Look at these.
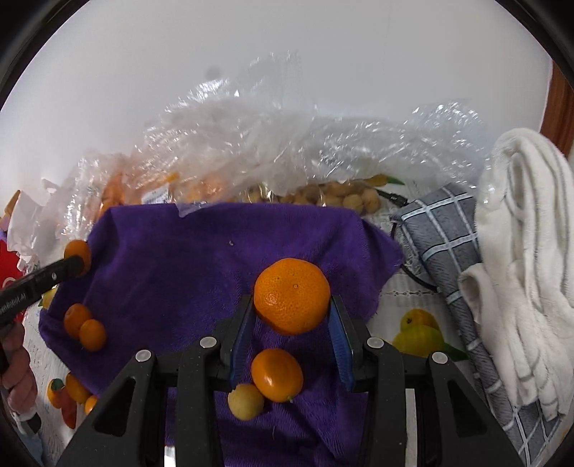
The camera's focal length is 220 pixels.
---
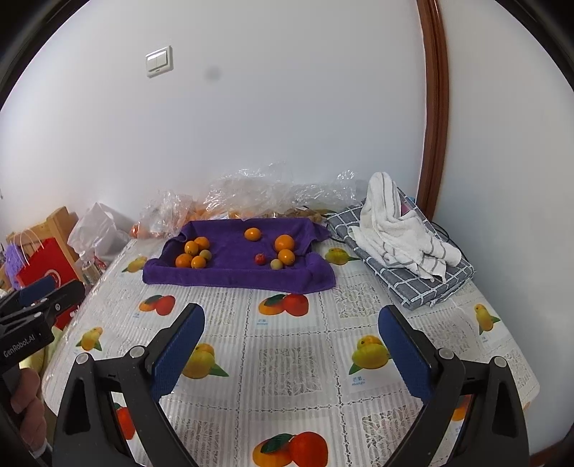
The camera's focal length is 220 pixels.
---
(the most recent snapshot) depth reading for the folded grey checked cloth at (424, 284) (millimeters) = 341
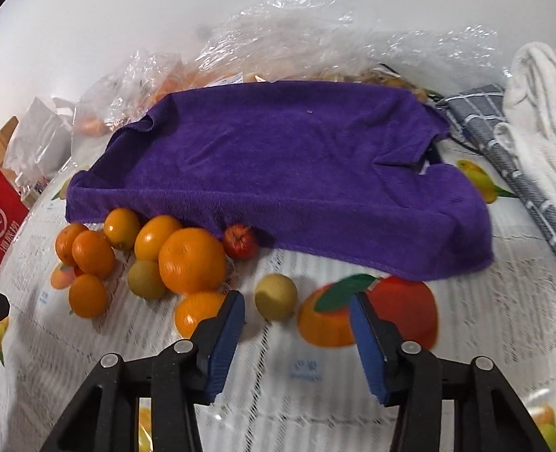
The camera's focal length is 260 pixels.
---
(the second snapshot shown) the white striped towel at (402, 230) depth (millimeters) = 389
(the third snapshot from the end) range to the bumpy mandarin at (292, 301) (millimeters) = 101
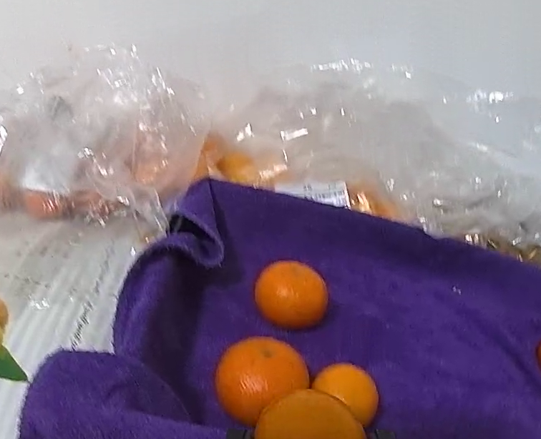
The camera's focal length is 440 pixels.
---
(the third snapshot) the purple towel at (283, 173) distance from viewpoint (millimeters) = 214
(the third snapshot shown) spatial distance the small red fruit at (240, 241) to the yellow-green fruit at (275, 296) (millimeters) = 43
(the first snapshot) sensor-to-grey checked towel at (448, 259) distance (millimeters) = 153
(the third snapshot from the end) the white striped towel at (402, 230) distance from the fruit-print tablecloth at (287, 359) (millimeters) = 308
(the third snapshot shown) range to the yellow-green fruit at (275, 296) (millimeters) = 131
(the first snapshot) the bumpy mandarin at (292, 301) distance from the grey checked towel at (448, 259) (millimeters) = 143
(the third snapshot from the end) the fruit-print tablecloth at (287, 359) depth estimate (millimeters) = 272
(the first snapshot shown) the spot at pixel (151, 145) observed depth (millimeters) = 242
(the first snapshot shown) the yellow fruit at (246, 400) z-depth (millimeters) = 108
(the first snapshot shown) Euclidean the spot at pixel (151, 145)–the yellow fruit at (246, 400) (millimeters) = 318
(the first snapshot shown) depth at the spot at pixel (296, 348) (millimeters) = 142
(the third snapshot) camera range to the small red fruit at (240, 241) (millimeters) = 155
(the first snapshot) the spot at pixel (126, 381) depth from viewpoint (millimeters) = 48
